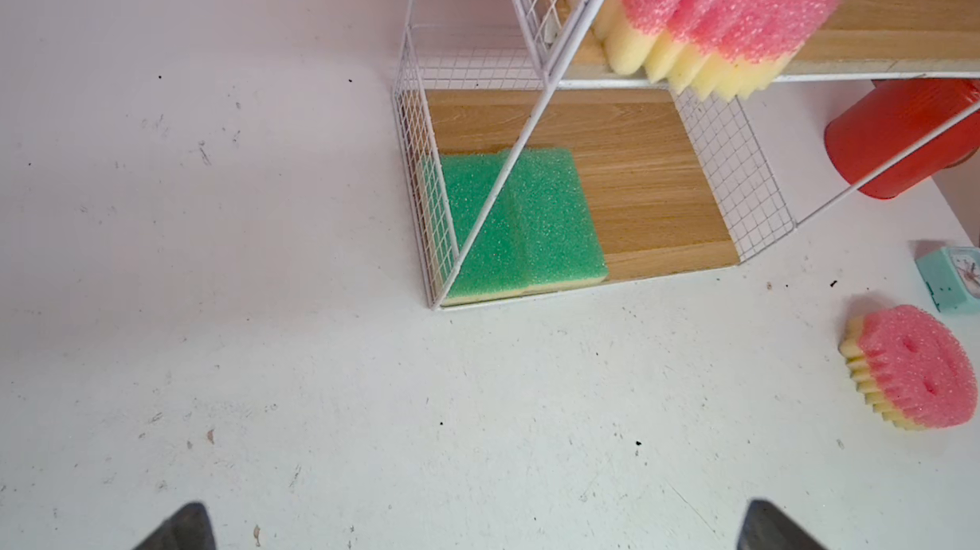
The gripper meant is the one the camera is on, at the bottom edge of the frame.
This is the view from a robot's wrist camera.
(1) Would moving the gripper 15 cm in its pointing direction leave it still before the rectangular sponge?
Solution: yes
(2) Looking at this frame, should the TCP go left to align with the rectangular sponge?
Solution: no
